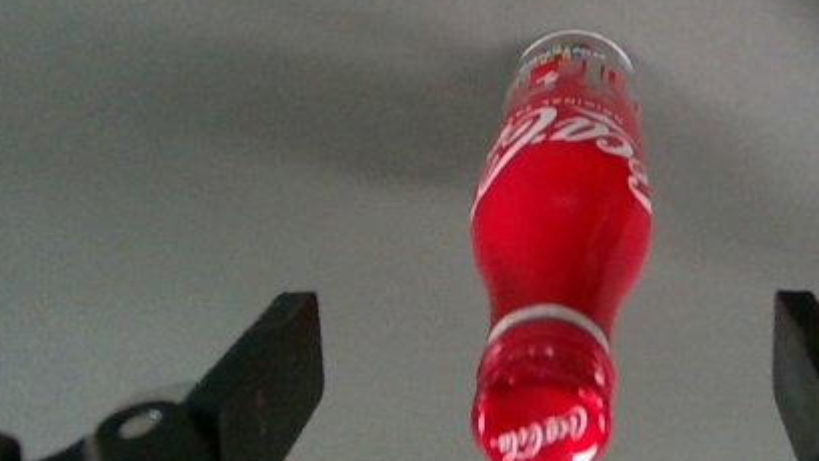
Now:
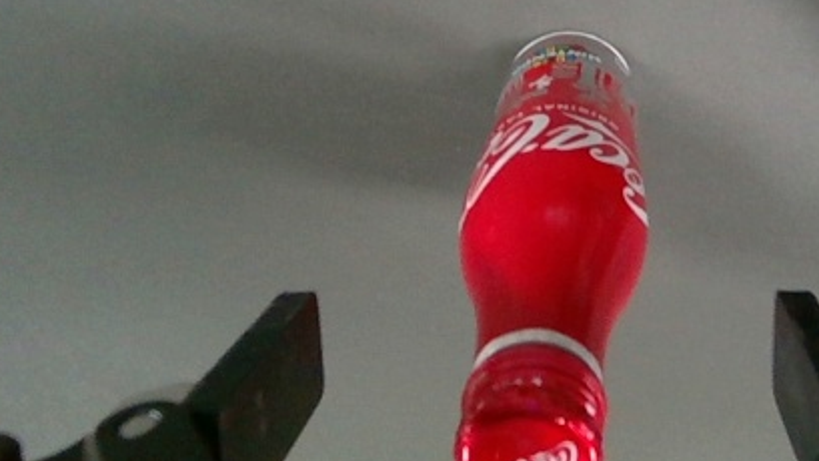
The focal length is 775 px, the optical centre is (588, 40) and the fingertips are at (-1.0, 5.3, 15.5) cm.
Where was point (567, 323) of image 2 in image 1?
[576, 300]
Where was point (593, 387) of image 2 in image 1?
[602, 360]
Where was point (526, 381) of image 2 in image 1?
[538, 352]
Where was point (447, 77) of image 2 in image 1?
[456, 74]
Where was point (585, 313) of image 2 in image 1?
[593, 292]
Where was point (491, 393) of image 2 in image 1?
[506, 363]
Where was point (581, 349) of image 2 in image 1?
[590, 324]
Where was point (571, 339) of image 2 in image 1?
[580, 315]
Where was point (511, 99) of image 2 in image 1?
[519, 94]
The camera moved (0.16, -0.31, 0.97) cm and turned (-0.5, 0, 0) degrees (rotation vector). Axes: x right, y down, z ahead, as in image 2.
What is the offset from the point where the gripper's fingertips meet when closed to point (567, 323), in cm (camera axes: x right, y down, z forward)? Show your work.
Same point in image 1: (576, 300)
Lens distortion: small
With the camera's turn undone = (576, 300) rotated by (0.5, 0, 0) degrees = (576, 292)
Parallax in y = 292 - 323 = -31 px
Pixels from centre = 292 - 40 = 252 px
Depth = (focal length × move down - pixels from centre × move ahead) / parallax = (775 × (-0.31) - 252 × 0.97) / (-31) = (-240.25 - 244.44) / (-31) = -484.69 / (-31) = 15.6 cm
Right of the camera = (x - centre x) × depth / focal length = (567 - 588) × 15.6 / 775 = -0.4 cm
Down from the camera = (y - centre y) × depth / focal length = (323 - 40) × 15.6 / 775 = 5.7 cm
Offset = (right, down, depth) - fingertips = (-0.4, 5.7, 15.6) - (-1.0, 5.3, 15.5) = (0.6, 0.4, 0.1) cm
Would closing now pinch that exact spot? yes
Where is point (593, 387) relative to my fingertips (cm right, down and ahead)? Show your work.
Same point in image 1: (602, 360)
Lens distortion: small
With the camera's turn undone = (602, 360) rotated by (0.5, 0, 0) degrees = (602, 352)
Parallax in y = 352 - 387 = -35 px
Pixels from centre = 352 - 40 = 312 px
Depth = (focal length × move down - pixels from centre × move ahead) / parallax = (775 × (-0.31) - 312 × 0.97) / (-35) = (-240.25 - 302.64) / (-35) = -542.89 / (-35) = 15.5 cm
Right of the camera = (x - centre x) × depth / focal length = (593 - 588) × 15.5 / 775 = 0.1 cm
Down from the camera = (y - centre y) × depth / focal length = (387 - 40) × 15.5 / 775 = 6.9 cm
Offset = (right, down, depth) - fingertips = (0.1, 6.9, 15.5) - (-1.0, 5.3, 15.5) = (1.1, 1.6, 0.0) cm
Would closing now pinch that exact spot? maybe
